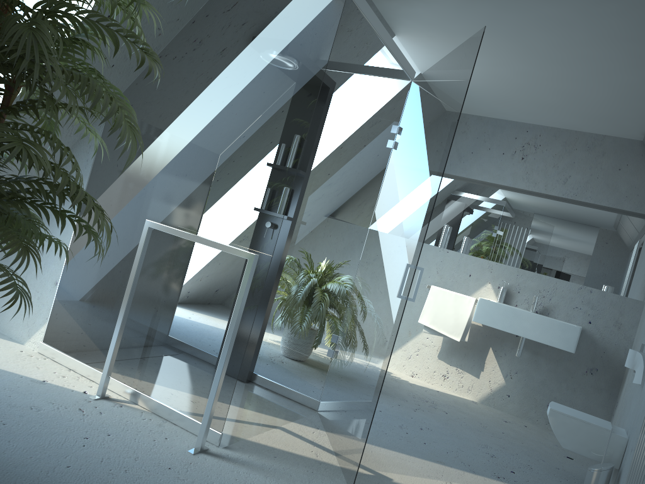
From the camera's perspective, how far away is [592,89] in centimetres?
384

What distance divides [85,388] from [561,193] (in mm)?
3997

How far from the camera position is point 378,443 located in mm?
3079

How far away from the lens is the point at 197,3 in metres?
2.75

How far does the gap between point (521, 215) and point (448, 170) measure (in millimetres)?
779

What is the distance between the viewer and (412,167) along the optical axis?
9.25ft

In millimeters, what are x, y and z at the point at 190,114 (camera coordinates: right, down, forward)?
(-645, -623, 2729)

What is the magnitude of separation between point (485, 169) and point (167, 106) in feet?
10.6

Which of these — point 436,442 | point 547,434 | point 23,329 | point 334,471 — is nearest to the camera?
point 334,471

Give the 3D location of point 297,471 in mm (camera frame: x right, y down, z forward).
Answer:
(-108, 996, 2424)

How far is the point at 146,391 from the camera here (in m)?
2.65

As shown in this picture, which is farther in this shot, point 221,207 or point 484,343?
point 484,343

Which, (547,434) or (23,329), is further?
(547,434)

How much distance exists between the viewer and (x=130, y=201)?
9.28 ft

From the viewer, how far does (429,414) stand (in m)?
4.02

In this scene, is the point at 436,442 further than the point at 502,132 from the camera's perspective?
No

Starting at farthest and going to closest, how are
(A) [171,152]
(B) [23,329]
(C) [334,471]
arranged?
(B) [23,329] > (A) [171,152] > (C) [334,471]

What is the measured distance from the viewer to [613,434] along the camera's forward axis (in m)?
3.21

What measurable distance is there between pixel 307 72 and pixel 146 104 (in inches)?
36.3

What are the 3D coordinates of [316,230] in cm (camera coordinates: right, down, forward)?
(-4, -7, 349)

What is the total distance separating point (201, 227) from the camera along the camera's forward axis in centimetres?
262

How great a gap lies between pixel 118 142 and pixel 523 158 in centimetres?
426

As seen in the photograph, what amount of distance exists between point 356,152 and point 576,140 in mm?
2423
